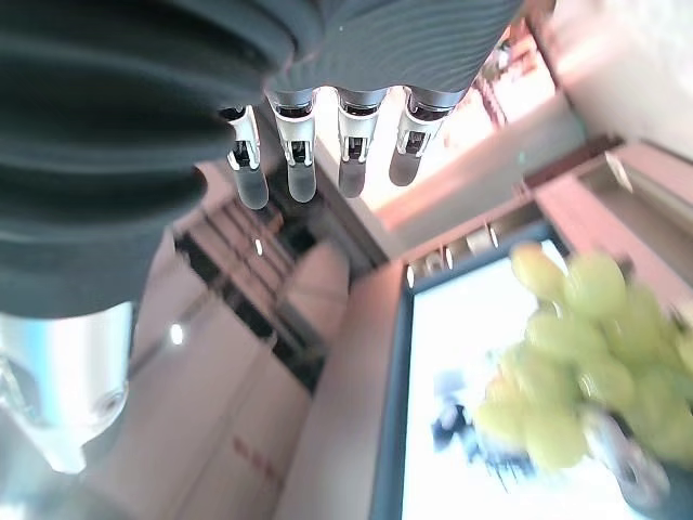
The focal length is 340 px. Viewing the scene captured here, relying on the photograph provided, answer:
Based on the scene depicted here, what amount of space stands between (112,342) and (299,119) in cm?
11.1

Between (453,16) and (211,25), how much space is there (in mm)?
45

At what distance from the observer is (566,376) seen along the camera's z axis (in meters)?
0.167

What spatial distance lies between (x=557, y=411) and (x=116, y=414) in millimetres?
185

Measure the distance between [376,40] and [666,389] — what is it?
17.9 centimetres

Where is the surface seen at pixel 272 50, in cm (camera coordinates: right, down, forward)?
(-0.9, -3.6, 5.4)

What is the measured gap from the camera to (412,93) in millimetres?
105

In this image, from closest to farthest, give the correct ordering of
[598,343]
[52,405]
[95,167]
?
[95,167] → [52,405] → [598,343]

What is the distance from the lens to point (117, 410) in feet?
0.270

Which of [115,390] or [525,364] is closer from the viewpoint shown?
[115,390]

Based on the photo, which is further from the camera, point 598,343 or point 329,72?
point 598,343

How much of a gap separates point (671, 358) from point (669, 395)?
0.016 metres

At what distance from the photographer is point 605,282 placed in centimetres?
15.7

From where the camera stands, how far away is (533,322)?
0.576ft

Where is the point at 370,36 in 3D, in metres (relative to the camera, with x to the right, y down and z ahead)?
(0.008, -0.047, 0.067)

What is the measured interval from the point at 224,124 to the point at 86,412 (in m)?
0.065

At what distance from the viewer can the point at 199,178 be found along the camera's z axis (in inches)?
2.55

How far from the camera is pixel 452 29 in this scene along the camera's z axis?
0.065 m

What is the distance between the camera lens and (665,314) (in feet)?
0.523

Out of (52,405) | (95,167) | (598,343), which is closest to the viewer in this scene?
(95,167)

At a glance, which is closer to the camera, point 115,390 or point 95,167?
point 95,167

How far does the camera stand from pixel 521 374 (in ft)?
0.577

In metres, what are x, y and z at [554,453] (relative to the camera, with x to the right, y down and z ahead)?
(0.104, 0.081, 0.161)
